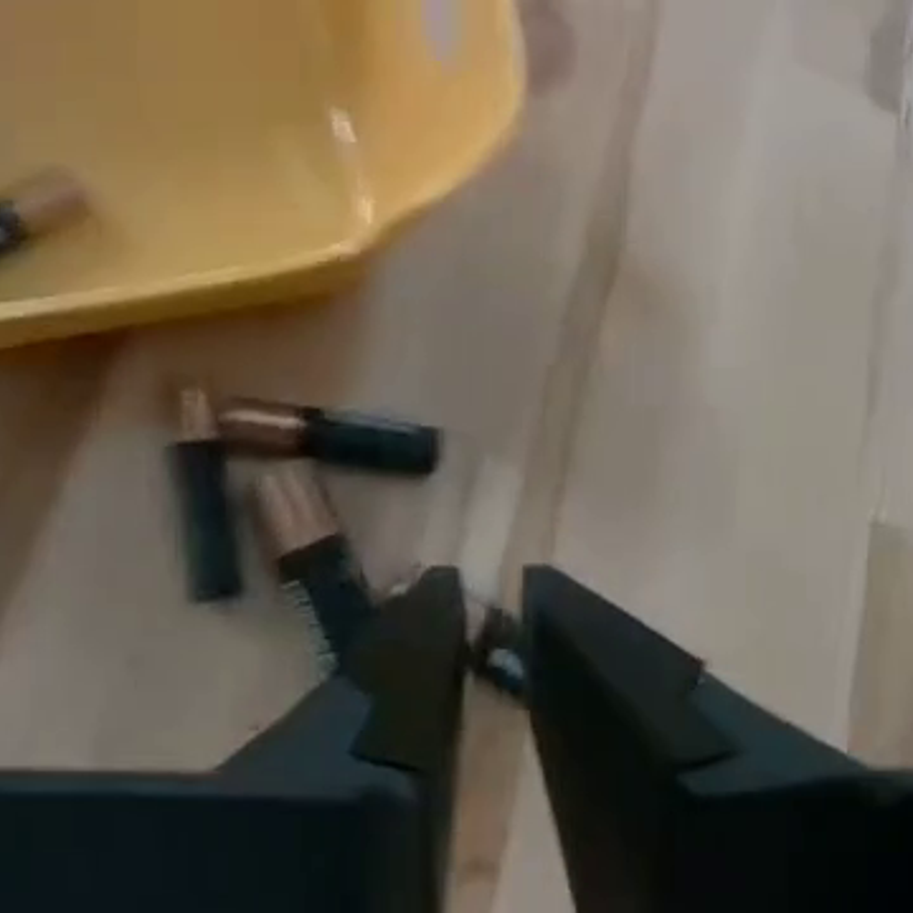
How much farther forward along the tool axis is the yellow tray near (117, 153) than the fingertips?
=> It's 8.9 cm.
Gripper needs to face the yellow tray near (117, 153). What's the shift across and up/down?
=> 7.6 cm to the left and 5.8 cm up to line up with the yellow tray near (117, 153).
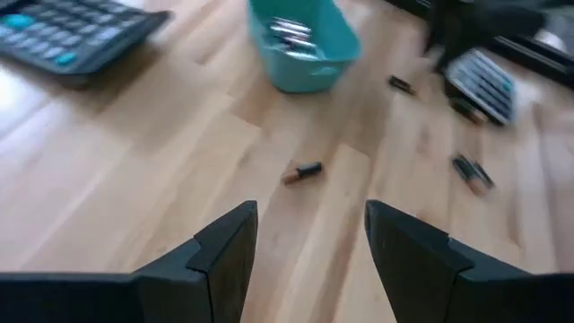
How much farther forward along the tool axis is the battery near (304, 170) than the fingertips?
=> It's 16.9 cm.
